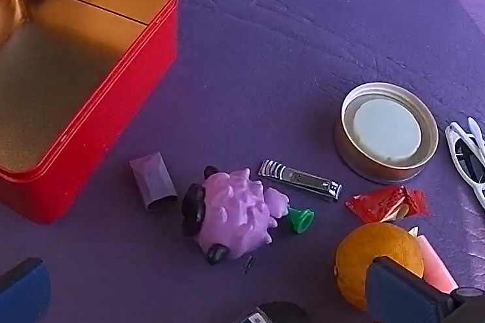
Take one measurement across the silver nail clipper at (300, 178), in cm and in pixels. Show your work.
True size: about 5.8 cm
Endpoints: (259, 165), (340, 192)
Size in the image = sqrt((340 - 259)^2 + (192 - 165)^2) = 85 px
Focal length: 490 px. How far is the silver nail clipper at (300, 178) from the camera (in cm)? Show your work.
Distance = focal length * true size / size in the image = 490 * 5.8 / 85 = 33.4 cm
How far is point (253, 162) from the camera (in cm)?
34.1
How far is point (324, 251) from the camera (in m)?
0.31
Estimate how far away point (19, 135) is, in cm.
34.4
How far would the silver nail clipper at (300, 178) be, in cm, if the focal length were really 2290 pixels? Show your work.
Distance = focal length * true size / size in the image = 2290 * 5.8 / 85 = 156.3 cm
